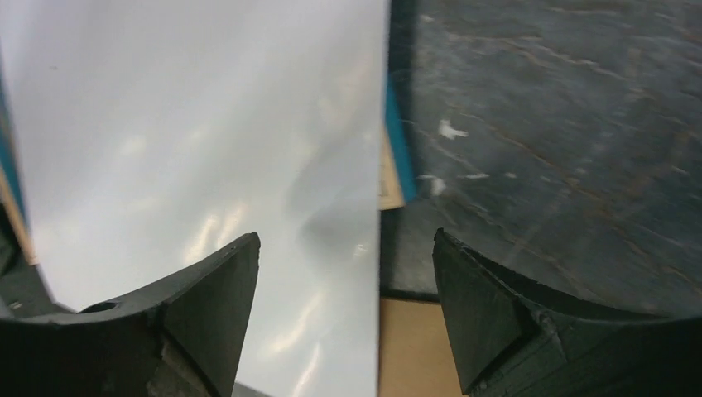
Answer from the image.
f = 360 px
In terms of distance from the camera, by what margin does the point at <38, 239> exceed the point at <674, 290> in inches? Just the number.
=> 6.6
Could you check if the point at <334, 24> is closer to the camera than 10 inches? (Y/N)
=> Y
How far do you reckon the point at <334, 24> is from the point at <536, 144> in inches? Just the number.
=> 3.9
The point at <262, 89> or the point at <354, 36>: which one is farther away from the camera?
=> point at <262, 89>
Tell me the distance from the viewpoint to the point at <234, 50>. Report lengths in inches. Just the number.
=> 7.3
How far away does the point at <536, 144> sit from the point where this was shot in inches? Just the number.
=> 5.5
The point at <262, 89> and the point at <234, 50>: distance in inches? Just the number.
=> 1.0
